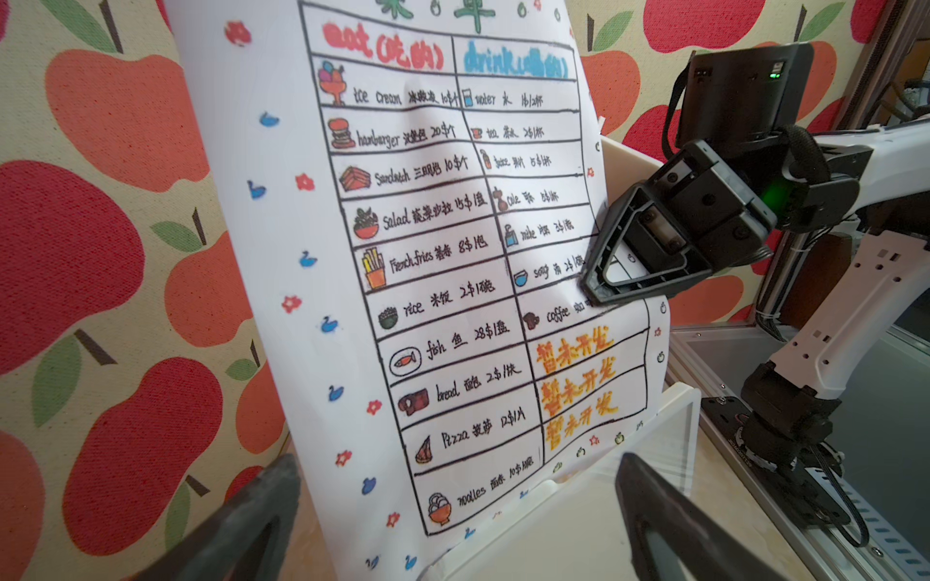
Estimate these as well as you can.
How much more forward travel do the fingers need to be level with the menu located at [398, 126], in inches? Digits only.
3.1
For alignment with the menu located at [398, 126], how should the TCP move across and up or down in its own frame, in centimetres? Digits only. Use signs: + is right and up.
(-2.4, 8.2)
